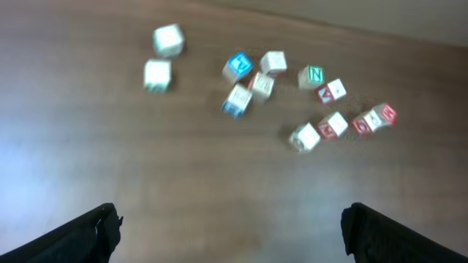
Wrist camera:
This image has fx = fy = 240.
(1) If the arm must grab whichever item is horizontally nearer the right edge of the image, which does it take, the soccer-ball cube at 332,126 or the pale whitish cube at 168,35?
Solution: The soccer-ball cube
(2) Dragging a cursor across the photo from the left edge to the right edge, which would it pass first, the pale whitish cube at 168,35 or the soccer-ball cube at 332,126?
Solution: The pale whitish cube
